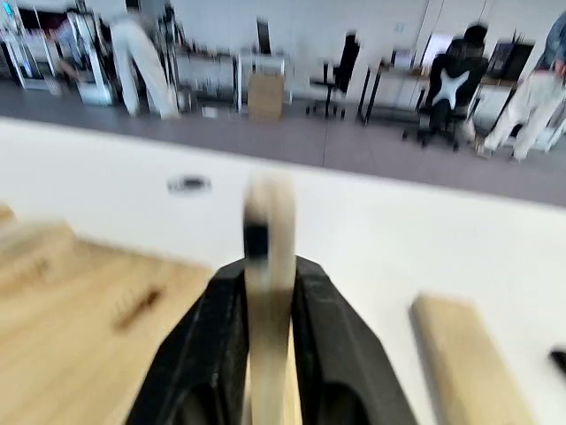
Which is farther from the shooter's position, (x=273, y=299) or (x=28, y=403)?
(x=28, y=403)

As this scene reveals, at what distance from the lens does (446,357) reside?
156mm

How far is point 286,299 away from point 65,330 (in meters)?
0.14

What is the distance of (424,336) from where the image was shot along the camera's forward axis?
0.593ft

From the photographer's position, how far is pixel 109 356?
136 mm

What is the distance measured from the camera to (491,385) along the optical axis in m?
0.14

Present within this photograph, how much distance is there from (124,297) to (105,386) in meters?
0.05

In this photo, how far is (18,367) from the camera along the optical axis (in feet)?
0.42

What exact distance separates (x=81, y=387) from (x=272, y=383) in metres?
0.10

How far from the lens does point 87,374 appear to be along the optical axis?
0.13 metres

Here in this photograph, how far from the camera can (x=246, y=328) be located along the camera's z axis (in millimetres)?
76

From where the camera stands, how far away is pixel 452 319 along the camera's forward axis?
0.582ft

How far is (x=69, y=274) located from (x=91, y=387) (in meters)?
0.08

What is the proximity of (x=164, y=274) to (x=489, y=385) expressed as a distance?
7.76 inches

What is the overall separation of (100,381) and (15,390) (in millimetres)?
39

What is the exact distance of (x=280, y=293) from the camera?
0.246 ft

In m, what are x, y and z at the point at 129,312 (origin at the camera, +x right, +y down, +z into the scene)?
(-0.085, 0.043, 0.154)

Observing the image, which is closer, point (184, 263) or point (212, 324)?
point (212, 324)

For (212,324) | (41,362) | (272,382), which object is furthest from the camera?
(41,362)

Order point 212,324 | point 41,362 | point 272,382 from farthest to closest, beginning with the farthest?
point 41,362, point 272,382, point 212,324

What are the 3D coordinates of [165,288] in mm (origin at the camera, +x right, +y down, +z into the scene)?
(-69, 32, 166)

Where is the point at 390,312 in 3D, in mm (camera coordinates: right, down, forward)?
(84, 56, 200)

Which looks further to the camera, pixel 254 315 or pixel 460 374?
pixel 460 374
